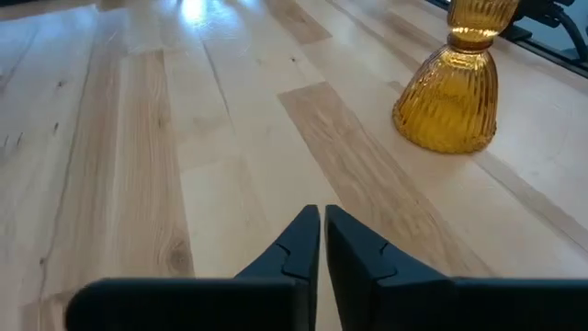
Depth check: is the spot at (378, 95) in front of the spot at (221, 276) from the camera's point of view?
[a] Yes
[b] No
[b] No
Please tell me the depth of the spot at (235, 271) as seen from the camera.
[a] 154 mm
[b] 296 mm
[a] 154 mm
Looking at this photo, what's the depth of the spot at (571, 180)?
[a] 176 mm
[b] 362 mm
[a] 176 mm
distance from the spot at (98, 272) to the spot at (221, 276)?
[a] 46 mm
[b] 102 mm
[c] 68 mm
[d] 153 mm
[c] 68 mm
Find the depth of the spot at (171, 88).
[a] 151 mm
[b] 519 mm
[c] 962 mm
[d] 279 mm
[d] 279 mm
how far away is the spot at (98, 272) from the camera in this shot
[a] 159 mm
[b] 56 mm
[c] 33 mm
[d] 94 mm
[a] 159 mm
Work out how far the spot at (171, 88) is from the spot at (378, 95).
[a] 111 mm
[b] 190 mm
[b] 190 mm
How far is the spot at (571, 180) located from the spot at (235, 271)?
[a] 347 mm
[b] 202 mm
[b] 202 mm
